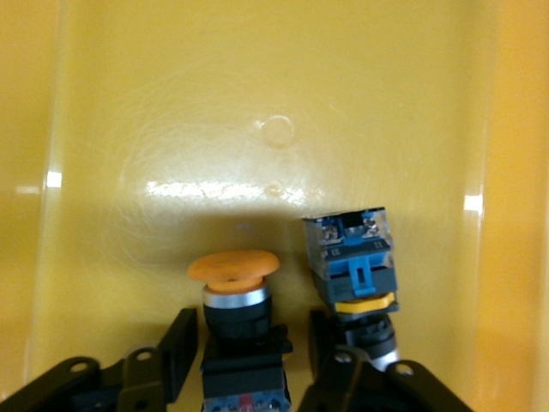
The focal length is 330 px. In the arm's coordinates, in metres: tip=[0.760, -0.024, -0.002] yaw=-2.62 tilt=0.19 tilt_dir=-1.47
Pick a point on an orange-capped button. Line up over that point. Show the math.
Orange-capped button: pixel (233, 296)
Going straight down, the gripper lands at: (254, 328)
Gap right in the image ≈ -0.008 m
Gap up in the image ≈ 0.022 m
Image right, in the arm's axes = (cos(yaw), sin(yaw)) = (cos(-2.62), sin(-2.62)) = (-0.867, -0.498)
Image up, in the arm's axes = (-sin(yaw), cos(yaw)) = (0.498, -0.867)
Move = gap right · image right + gap up · image up = -0.008 · (-0.867, -0.498) + 0.022 · (0.498, -0.867) = (0.018, -0.015) m
Goal = tip + move = (0.760, -0.024) + (0.018, -0.015) = (0.778, -0.039) m
Length of the move = √(0.018² + (-0.015)²) = 0.023 m
Lined up already (within 0.02 m)? 0.023 ≥ 0.02, so no
